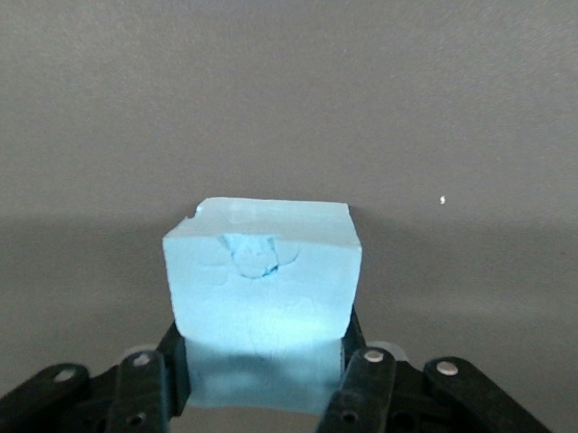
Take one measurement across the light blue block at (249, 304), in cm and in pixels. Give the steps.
Real span ≈ 5.5 cm
Edge pixels: (172, 301), (351, 309)
Span in pixels = √((351 − 172)² + (309 − 301)²) = 179 px
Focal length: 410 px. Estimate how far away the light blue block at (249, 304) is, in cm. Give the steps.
Distance from the camera = focal length × real span ÷ span in pixels = 410 × 5.5 ÷ 179 = 12.6 cm
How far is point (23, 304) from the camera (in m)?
0.196
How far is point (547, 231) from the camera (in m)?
0.185
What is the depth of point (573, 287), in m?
0.188
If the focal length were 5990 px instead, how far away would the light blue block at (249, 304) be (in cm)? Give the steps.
Distance from the camera = focal length × real span ÷ span in pixels = 5990 × 5.5 ÷ 179 = 184.1 cm
